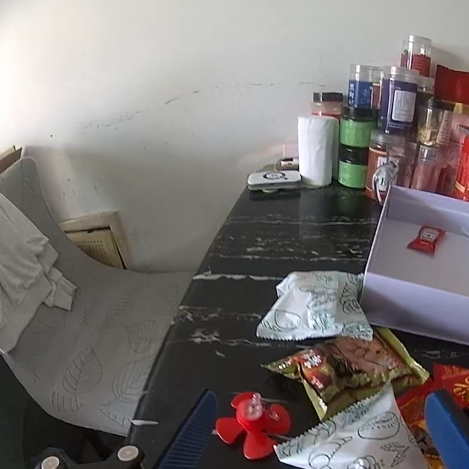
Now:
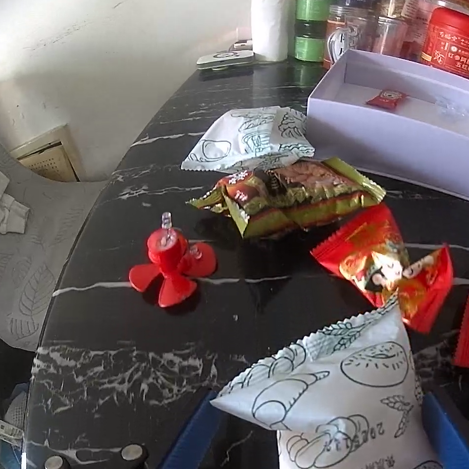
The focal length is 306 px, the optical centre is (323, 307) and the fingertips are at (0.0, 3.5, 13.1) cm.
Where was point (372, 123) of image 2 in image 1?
[417, 295]
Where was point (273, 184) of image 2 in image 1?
[340, 368]
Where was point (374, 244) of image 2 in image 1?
[419, 419]
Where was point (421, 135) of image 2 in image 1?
[458, 305]
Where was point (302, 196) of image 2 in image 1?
[364, 380]
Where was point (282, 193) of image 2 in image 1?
[348, 376]
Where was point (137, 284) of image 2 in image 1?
[223, 435]
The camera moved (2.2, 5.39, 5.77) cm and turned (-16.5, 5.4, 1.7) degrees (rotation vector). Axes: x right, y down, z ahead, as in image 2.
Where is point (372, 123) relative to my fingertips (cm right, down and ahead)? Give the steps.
Same point in image 1: (417, 295)
Lens distortion: too large to triangulate
Depth by eye ≈ 21.0 cm
Right of the camera ≈ 3.8 cm
Down from the camera ≈ -14.7 cm
Offset = (right, down, depth) − fingertips = (3.8, -14.7, 21.0) − (0.0, 3.5, 13.1) = (3.8, -18.2, 7.9) cm
Between the fingers? no
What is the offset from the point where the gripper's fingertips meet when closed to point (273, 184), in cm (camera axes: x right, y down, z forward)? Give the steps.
Same point in image 1: (340, 368)
Lens distortion: too large to triangulate
Depth by eye ≈ 17.6 cm
Right of the camera ≈ -3.1 cm
Down from the camera ≈ -7.6 cm
Offset = (right, down, depth) − fingertips = (-3.1, -7.6, 17.6) − (0.0, 3.5, 13.1) = (-3.1, -11.1, 4.5) cm
Between the fingers? no
